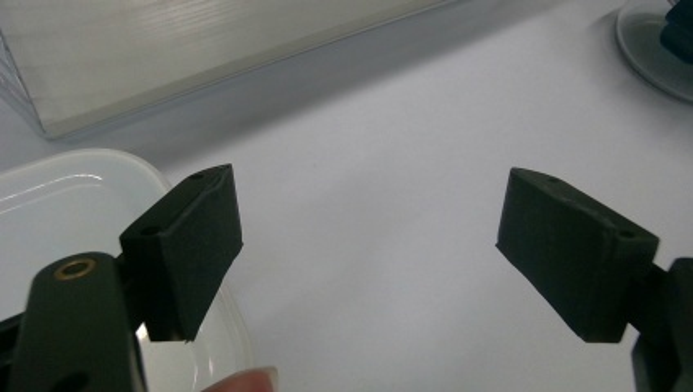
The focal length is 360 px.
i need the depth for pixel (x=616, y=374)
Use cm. 18.6
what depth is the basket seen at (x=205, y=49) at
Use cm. 21.8
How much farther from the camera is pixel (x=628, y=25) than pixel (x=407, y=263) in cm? 14.0
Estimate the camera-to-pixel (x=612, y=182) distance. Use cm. 24.7
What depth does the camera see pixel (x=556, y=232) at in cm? 8.3
